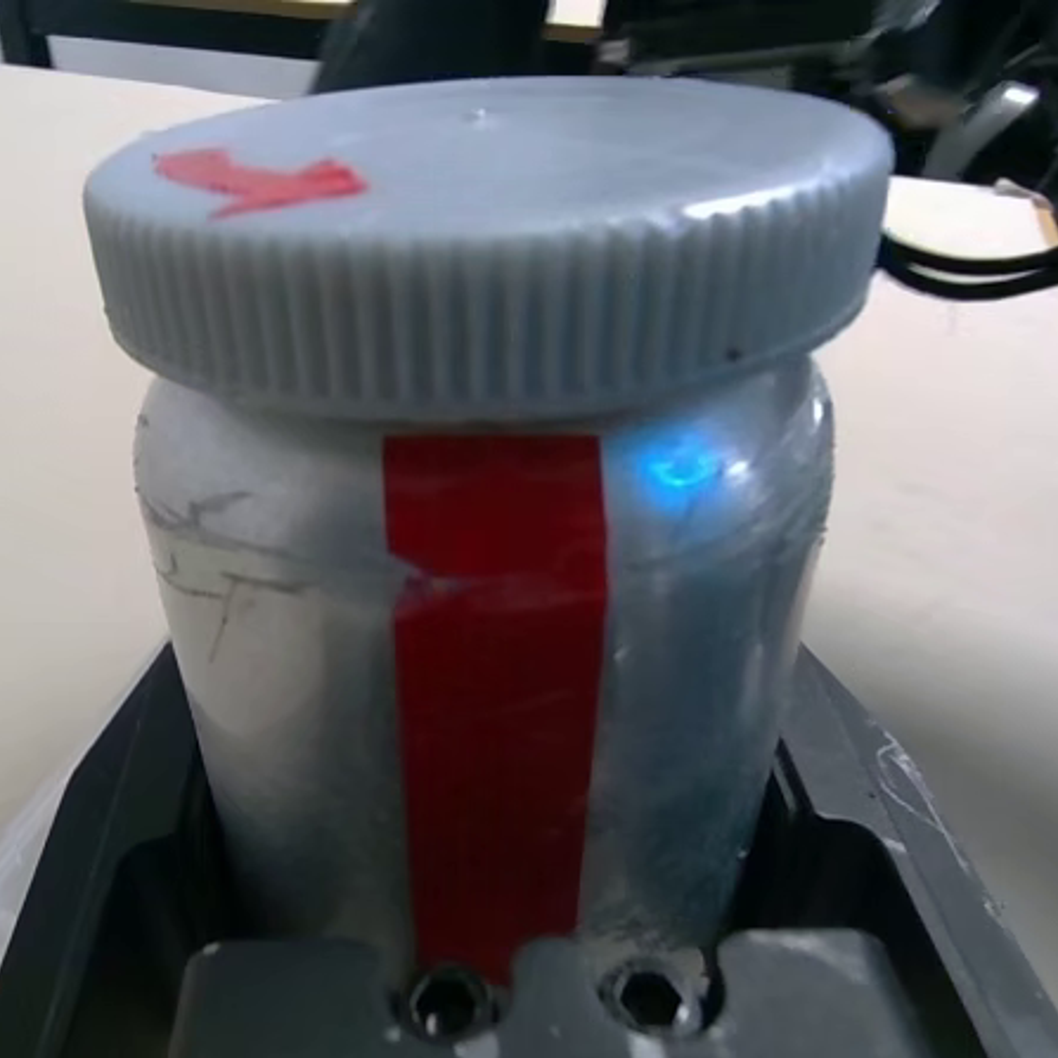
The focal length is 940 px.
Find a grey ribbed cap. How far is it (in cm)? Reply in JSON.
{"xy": [491, 228], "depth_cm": 5.0}
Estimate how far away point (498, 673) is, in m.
0.064
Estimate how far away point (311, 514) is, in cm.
6.2
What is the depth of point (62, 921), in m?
0.073
